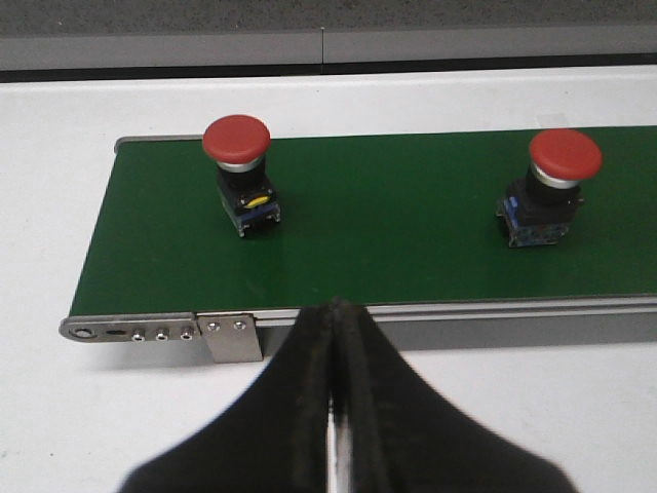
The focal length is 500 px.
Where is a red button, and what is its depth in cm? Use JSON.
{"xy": [236, 139], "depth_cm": 28.5}
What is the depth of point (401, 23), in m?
0.500
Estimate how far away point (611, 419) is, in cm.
32.8
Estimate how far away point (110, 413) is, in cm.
33.2
